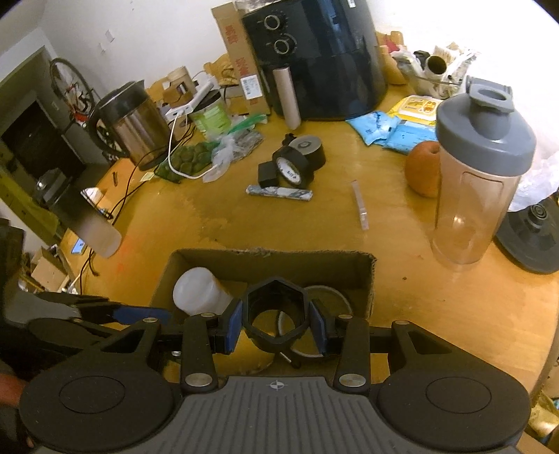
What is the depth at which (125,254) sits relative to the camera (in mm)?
476

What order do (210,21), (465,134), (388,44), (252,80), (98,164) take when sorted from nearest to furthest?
(465,134) < (388,44) < (252,80) < (210,21) < (98,164)

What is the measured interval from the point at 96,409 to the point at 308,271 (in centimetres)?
24.2

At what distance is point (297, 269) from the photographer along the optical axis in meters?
0.27

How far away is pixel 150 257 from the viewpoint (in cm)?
44.0

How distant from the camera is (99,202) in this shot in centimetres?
71.0

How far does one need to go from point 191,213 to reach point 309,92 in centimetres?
33.3

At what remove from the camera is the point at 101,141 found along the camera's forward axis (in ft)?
1.95

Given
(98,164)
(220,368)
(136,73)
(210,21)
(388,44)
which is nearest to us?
(220,368)

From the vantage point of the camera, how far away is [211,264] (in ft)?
1.02

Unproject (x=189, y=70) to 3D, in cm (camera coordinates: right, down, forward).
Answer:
(-42.0, -84.3, 102.6)

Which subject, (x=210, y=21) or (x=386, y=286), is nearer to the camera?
(x=386, y=286)

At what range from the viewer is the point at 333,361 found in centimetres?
23.9

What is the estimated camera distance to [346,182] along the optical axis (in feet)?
1.27

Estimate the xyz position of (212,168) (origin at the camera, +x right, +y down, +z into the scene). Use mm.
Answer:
(-135, -158, 534)

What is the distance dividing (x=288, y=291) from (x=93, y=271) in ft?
1.76

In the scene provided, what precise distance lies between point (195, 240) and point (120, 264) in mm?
193

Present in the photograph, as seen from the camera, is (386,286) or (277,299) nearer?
(277,299)

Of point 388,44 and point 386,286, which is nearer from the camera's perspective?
point 386,286

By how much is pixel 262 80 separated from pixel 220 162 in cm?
22.9

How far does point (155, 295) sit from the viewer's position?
27.5 centimetres

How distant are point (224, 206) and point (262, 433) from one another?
1.407 ft

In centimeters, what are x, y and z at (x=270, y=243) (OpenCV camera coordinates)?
(-0.8, 0.1, 36.5)
